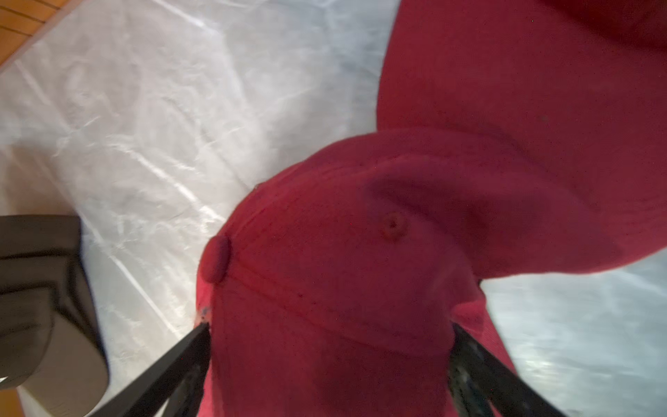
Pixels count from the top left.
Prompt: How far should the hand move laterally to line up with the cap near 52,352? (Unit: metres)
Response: Estimate: 0.312m left.

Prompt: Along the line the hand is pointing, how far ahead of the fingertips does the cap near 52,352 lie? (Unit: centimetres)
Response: About 10.1cm, forward only.

